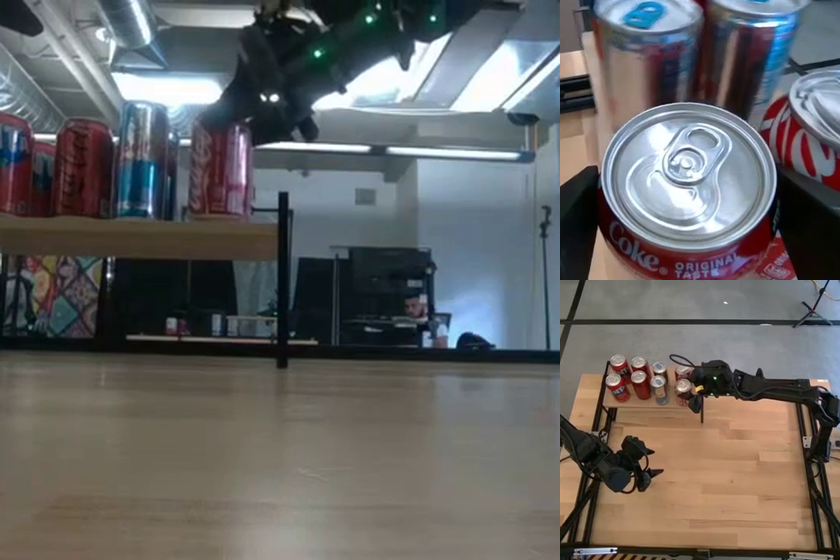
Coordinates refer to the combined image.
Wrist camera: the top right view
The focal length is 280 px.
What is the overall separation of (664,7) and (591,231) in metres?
0.114

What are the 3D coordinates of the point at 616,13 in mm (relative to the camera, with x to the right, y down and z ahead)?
(-41, -62, 132)

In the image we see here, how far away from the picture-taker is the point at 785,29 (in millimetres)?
154

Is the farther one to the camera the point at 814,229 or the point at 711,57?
the point at 711,57

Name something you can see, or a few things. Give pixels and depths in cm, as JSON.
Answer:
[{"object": "can", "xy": [684, 197], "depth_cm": 8.5}]

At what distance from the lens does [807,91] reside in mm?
125

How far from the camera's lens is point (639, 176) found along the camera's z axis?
8.7 centimetres

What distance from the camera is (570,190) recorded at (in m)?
0.078

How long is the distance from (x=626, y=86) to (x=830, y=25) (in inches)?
111.93

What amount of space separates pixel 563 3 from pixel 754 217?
1.671 metres

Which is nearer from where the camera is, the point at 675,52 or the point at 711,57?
the point at 675,52

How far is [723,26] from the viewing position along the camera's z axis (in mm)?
152

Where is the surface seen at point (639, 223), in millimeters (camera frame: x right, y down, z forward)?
(-17, 24, 78)

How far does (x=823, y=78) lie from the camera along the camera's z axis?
13.0 cm

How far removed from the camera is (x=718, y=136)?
99 mm

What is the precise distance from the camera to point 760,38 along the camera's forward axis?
153 millimetres

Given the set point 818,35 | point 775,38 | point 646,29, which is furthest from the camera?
point 818,35

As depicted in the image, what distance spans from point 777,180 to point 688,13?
9.5 centimetres
